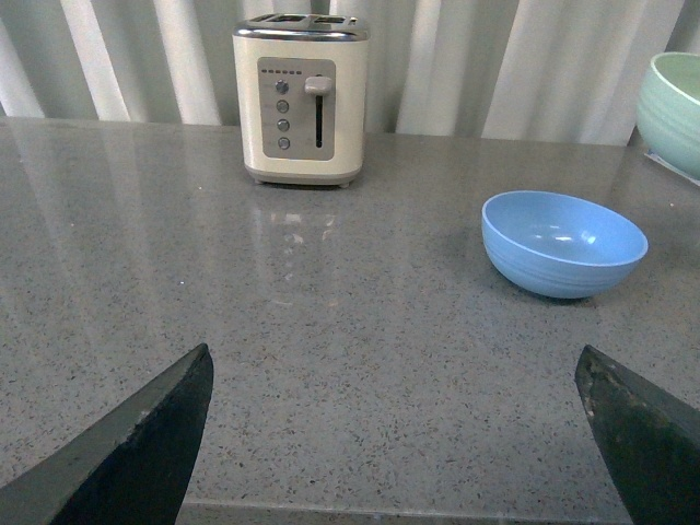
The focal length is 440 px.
[request] Which one is less far from the gripper tips: the blue bowl at (562,246) or the green bowl at (669,95)?
[reply] The green bowl — that one's closer.
